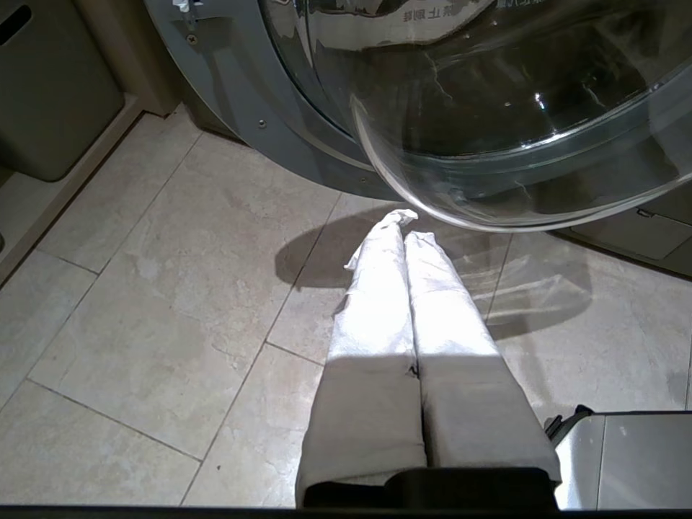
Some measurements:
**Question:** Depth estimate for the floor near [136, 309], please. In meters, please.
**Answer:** About 0.869 m.

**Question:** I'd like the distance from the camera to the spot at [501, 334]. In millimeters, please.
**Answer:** Its depth is about 793 mm.

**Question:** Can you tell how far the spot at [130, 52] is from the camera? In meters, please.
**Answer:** I'd estimate 0.951 m.

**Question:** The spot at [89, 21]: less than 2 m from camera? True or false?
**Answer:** true

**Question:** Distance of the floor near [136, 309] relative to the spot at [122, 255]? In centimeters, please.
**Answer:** About 12.7 cm, straight-line.

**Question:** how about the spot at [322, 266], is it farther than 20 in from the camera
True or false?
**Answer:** true

